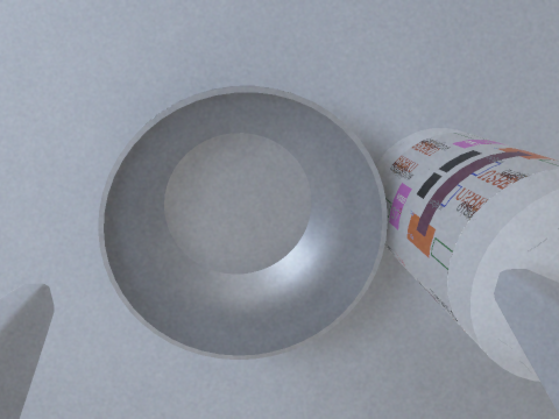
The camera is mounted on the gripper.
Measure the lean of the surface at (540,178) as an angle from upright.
0 deg
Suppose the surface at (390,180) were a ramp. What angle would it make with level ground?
90 deg
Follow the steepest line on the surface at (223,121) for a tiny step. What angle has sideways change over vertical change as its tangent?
52 deg
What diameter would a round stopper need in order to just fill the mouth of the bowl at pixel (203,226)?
10.6 centimetres
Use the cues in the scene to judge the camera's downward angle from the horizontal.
71 deg
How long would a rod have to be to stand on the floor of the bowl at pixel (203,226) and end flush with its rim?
3.7 centimetres
